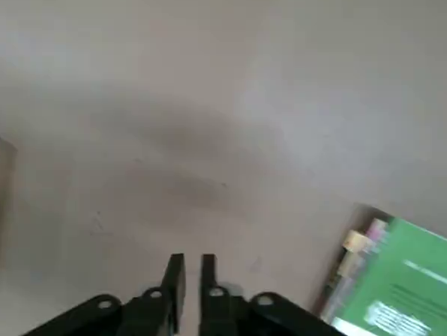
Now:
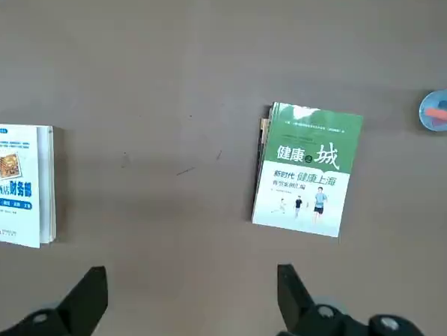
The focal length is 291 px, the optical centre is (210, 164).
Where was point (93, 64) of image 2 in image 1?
[85, 52]
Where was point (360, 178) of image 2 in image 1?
out of view
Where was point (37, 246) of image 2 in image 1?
out of view
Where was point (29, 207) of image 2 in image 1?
out of view
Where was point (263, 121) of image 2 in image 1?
[355, 236]
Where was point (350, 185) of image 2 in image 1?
out of view
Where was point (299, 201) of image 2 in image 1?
out of view
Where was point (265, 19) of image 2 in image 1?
[421, 45]
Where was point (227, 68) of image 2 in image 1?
[317, 121]
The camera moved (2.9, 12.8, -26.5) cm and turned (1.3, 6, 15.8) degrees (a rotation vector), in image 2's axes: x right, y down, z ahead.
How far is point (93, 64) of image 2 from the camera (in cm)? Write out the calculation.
Same point in image 1: (85, 52)
Lens distortion: small
Corrected for the turn = (85, 52) rotated by (-1.3, -6, -15.8) degrees = (22, 98)
Shift in x = 22 − 93 = -71 px
Pixels from centre = 22 − 210 = -188 px
Depth = (focal length × move right − pixels from centre × move ahead) / shift = (291 × 2.9 − (-188) × (-26.5)) / (-71) = (843.9 − 4982) / (-71) = -4138.1 / (-71) = 58.3 cm
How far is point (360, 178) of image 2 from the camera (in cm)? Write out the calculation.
Same point in image 1: out of view, so can't triangulate
Depth by eye ≈ 60.3 cm
